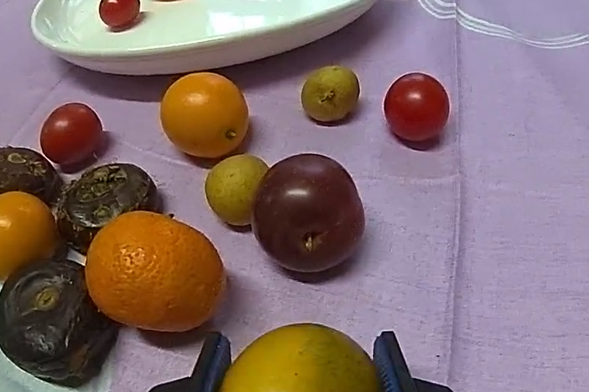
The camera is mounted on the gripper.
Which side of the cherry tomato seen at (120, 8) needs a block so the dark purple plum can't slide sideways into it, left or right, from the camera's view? right
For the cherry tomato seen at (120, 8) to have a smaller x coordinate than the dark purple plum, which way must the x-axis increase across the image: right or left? right
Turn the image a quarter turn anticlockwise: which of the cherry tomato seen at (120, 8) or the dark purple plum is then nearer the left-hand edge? the cherry tomato
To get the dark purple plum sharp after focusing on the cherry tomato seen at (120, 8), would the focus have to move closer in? yes
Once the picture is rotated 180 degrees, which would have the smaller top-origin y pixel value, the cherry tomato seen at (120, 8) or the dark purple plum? the dark purple plum
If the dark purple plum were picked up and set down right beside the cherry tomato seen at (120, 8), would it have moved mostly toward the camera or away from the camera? away from the camera
